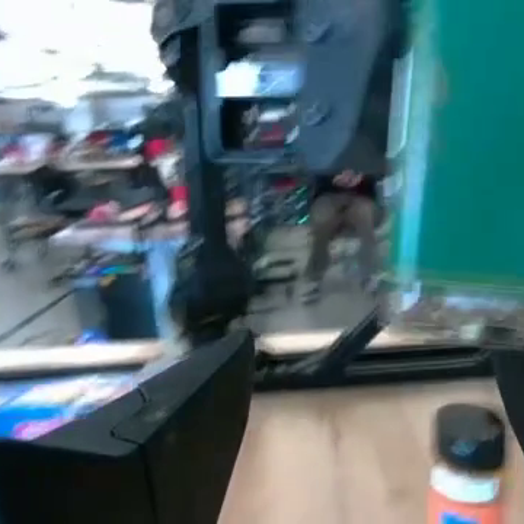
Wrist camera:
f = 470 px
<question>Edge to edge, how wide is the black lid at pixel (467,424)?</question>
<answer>0.040 metres</answer>
